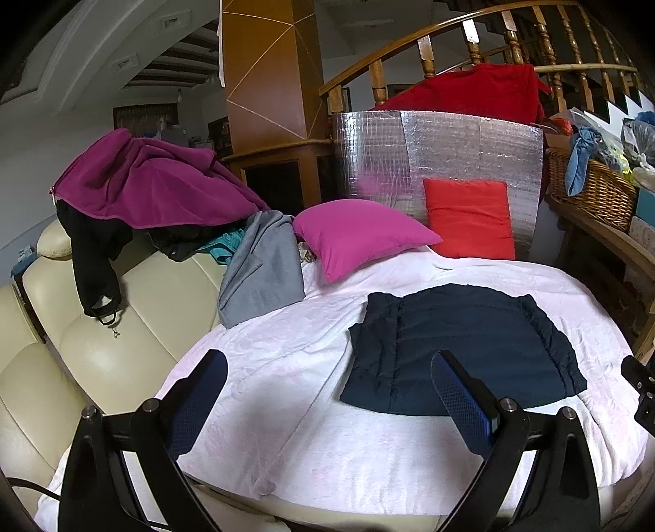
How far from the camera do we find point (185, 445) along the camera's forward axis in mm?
63

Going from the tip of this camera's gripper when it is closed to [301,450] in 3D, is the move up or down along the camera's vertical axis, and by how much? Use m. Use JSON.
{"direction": "down", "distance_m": 0.236}

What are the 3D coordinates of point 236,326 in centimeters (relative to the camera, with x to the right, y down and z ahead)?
(-24.5, 12.3, 64.1)

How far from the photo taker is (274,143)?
92.5 cm

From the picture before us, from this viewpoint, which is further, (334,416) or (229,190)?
(229,190)

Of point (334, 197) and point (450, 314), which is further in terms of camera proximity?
point (334, 197)

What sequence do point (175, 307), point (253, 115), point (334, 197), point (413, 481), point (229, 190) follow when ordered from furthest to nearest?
point (334, 197)
point (253, 115)
point (229, 190)
point (175, 307)
point (413, 481)

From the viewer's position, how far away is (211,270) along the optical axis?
686 mm

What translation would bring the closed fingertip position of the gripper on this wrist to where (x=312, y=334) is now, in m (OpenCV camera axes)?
(-0.033, 0.091, 0.453)

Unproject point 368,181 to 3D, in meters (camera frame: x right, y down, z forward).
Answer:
(0.194, -0.467, 1.104)

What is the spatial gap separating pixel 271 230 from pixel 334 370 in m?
0.525

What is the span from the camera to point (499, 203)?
87.6 cm

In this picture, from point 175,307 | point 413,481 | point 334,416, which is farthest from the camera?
point 175,307

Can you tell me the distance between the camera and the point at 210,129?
3672mm

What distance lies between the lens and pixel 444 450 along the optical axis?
0.292m

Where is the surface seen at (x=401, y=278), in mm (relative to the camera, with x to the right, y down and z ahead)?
(225, -9, 736)

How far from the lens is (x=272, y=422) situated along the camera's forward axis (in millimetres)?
383

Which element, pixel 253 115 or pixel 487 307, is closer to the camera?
pixel 487 307

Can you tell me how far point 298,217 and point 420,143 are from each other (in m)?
0.657

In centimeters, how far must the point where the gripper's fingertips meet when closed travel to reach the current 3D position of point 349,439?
30.7

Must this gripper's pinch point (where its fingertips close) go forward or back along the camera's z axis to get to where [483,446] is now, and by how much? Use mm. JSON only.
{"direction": "back", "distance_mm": 74}

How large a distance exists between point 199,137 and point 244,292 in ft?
15.054

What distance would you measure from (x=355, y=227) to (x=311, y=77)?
79.3 centimetres

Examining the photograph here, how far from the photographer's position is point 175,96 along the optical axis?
2970mm

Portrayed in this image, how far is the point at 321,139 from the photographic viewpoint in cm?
100.8

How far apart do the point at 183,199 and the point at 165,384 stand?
0.454 m

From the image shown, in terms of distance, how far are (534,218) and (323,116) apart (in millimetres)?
1146
